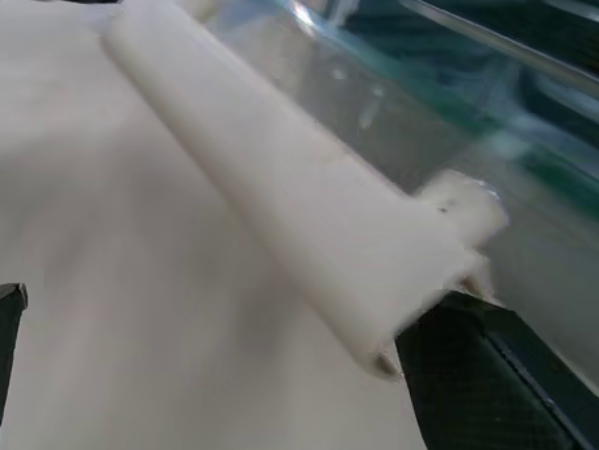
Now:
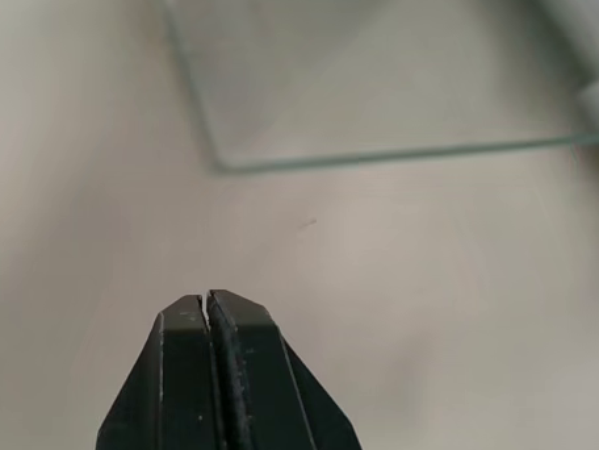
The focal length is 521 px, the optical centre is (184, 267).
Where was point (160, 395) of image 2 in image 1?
on the gripper
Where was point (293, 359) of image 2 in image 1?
on the gripper
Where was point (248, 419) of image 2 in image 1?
on the gripper
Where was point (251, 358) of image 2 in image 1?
on the gripper
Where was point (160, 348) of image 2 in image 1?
on the gripper
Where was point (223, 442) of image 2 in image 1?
on the gripper
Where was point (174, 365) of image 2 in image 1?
on the gripper
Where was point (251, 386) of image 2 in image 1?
on the gripper
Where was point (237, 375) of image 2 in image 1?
on the gripper
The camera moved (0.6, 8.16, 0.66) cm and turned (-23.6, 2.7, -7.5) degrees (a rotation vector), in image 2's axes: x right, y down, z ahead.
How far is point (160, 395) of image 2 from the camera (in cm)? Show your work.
Match in image 1: it moves with the camera, so can't triangulate
Depth ≈ 6.6 cm
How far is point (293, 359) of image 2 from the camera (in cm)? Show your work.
Match in image 1: it moves with the camera, so can't triangulate
Depth ≈ 7.2 cm
